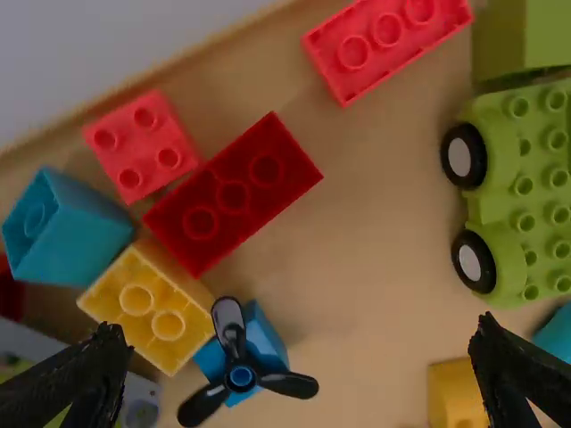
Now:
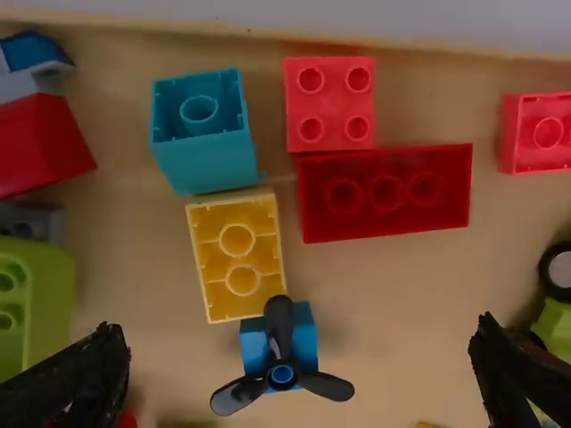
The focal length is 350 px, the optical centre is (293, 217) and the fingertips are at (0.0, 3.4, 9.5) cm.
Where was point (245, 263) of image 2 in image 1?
[159, 311]
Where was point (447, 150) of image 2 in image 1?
[257, 128]
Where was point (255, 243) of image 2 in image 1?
[153, 292]
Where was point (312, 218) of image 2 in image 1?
[186, 254]
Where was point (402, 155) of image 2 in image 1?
[226, 156]
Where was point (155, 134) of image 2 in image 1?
[12, 264]
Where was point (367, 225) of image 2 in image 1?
[236, 230]
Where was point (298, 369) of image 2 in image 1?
[257, 370]
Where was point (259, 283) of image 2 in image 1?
[183, 319]
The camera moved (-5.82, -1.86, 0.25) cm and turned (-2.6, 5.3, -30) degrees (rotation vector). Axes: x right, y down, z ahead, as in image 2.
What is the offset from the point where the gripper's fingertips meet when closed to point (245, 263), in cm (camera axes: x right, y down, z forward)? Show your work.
Match in image 1: (159, 311)
Lens distortion: small
With the camera's turn undone = (159, 311) rotated by (2.6, -5.3, 30) degrees = (96, 208)
Shift in x = 96 − 245 = -149 px
Pixels from centre = 96 − 293 = -197 px
Depth = (focal length × move right − pixels from centre × move ahead) ÷ shift = (350 × (-5.82) − (-197) × 0.25) ÷ (-149) = (-2037 − (-49.25)) ÷ (-149) = -1987.75 ÷ (-149) = 13.3 cm
Right of the camera = (x − centre x) × depth ÷ focal length = (245 − 293) × 13.3 ÷ 350 = -1.8 cm
Down from the camera = (y − centre y) × depth ÷ focal length = (263 − 217) × 13.3 ÷ 350 = 1.7 cm
Offset = (right, down, depth) − fingertips = (-1.8, 1.7, 13.3) − (0.0, 3.4, 9.5) = (-1.8, -1.7, 3.8) cm
Between the fingers? no
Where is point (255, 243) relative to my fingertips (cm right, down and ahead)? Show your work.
Match in image 1: (153, 292)
Lens distortion: small
With the camera's turn undone = (153, 292) rotated by (2.6, -5.3, 30) degrees = (100, 188)
Shift in x = 100 − 255 = -155 px
Pixels from centre = 100 − 293 = -193 px
Depth = (focal length × move right − pixels from centre × move ahead) ÷ shift = (350 × (-5.82) − (-193) × 0.25) ÷ (-155) = (-2037 − (-48.25)) ÷ (-155) = -1988.75 ÷ (-155) = 12.8 cm
Right of the camera = (x − centre x) × depth ÷ focal length = (255 − 293) × 12.8 ÷ 350 = -1.4 cm
Down from the camera = (y − centre y) × depth ÷ focal length = (243 − 217) × 12.8 ÷ 350 = 1.0 cm
Offset = (right, down, depth) − fingertips = (-1.4, 1.0, 12.8) − (0.0, 3.4, 9.5) = (-1.4, -2.4, 3.3) cm
Between the fingers? no
